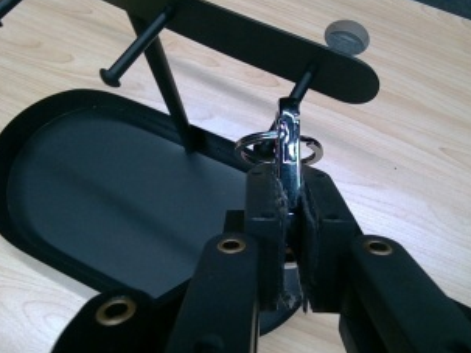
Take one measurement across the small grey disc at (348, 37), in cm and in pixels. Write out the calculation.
Real size ~ 4.8 cm
Edge pixels: (327, 27), (366, 46)
Size in pixels = sqrt((366 - 327)**2 + (46 - 27)**2) = 43 px
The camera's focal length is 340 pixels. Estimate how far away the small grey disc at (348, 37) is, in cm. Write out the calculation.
Distance from the camera = focal length * real size / size in pixels = 340 * 4.8 / 43 = 38.0 cm
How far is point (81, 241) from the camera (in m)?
0.293
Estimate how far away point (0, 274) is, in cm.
28.6
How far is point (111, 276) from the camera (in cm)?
28.4
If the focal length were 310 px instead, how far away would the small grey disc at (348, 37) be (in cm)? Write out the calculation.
Distance from the camera = focal length * real size / size in pixels = 310 * 4.8 / 43 = 34.6 cm
